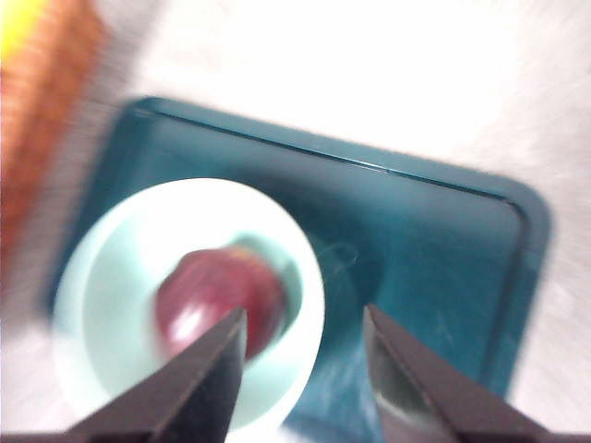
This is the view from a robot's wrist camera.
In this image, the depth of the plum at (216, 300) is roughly 0.177 metres.
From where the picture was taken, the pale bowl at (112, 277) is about 0.209 metres away.
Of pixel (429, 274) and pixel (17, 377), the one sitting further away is pixel (17, 377).
